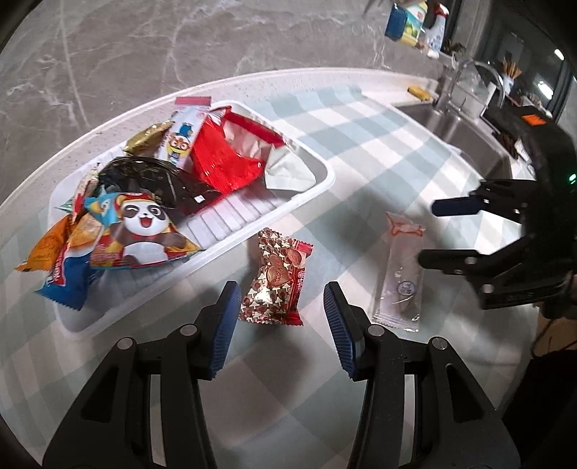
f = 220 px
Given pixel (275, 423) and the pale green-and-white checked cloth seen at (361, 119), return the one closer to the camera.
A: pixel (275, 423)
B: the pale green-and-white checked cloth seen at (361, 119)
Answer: A
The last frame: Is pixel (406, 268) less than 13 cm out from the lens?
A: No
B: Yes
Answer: A
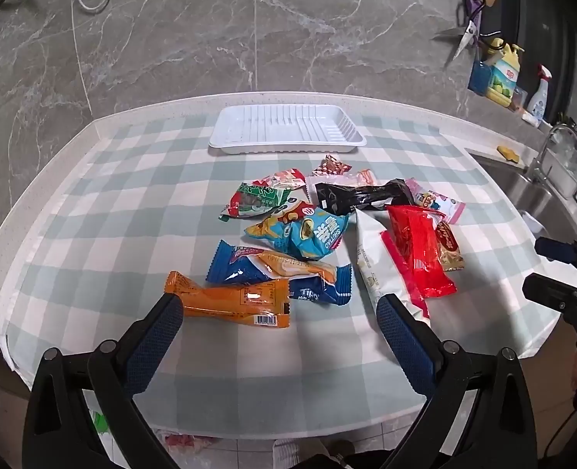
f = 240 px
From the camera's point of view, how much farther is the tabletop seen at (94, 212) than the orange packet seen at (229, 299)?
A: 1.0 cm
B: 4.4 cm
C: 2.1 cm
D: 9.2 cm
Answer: D
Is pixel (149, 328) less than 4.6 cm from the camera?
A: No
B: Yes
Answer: A
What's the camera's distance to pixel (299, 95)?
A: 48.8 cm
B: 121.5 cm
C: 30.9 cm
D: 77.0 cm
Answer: A
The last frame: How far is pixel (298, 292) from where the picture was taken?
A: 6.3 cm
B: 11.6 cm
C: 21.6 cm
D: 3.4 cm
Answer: C
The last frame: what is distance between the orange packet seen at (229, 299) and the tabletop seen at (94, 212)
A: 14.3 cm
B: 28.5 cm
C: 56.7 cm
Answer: B
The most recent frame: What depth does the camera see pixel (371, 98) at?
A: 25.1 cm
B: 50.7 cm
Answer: B
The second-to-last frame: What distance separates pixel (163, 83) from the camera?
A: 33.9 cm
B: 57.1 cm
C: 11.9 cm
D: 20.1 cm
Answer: D
